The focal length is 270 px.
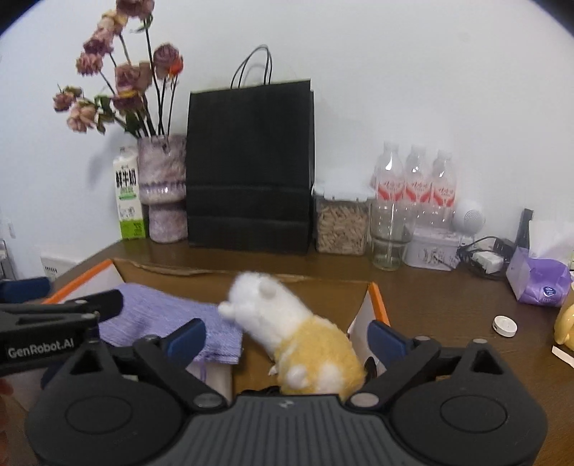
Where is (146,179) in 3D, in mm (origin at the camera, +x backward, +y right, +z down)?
(-495, -302, -169)

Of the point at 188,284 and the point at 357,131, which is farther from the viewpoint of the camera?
the point at 357,131

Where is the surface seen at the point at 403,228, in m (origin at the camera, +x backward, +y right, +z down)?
(-0.456, 0.212, -0.056)

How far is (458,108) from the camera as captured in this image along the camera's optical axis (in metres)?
0.433

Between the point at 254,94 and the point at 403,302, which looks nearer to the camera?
the point at 403,302

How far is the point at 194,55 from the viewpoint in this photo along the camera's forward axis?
18.84 inches

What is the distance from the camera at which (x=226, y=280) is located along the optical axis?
0.936ft

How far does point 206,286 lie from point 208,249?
0.255 m

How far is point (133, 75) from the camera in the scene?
335 mm

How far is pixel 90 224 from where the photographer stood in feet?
2.387

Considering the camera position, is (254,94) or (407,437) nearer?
(407,437)

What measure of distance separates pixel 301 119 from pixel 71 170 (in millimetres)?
820

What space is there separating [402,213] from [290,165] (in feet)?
0.739

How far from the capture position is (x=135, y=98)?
0.371 m

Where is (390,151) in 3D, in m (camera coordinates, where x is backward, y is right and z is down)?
(-0.480, 0.207, -0.218)

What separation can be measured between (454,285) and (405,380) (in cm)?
41.9

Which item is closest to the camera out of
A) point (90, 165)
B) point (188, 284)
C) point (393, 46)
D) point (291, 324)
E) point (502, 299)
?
point (291, 324)

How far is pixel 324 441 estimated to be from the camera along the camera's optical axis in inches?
1.68

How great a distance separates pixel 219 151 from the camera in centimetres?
47.1

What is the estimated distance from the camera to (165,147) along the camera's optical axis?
47.3 cm

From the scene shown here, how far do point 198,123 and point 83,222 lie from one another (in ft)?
2.046

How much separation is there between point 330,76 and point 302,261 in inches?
15.64

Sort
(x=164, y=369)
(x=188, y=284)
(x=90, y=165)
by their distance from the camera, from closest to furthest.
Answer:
(x=164, y=369)
(x=188, y=284)
(x=90, y=165)
